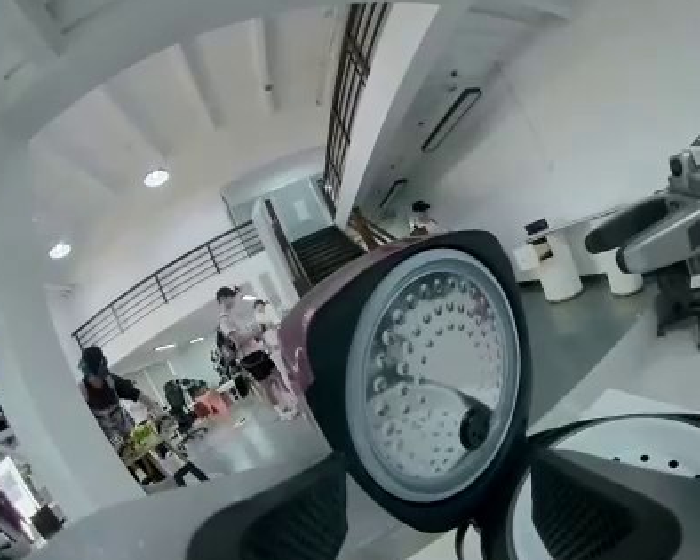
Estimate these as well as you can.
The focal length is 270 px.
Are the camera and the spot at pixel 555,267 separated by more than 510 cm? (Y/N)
N.
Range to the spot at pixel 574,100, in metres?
I'd estimate 1.630 m.
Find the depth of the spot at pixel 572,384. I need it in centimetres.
99.8 cm.
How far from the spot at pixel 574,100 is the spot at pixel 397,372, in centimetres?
Roughly 289.4 cm in a straight line.
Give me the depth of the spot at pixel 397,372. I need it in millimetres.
Roughly 195 mm from the viewpoint.
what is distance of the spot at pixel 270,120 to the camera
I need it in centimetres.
About 636.8 cm from the camera.
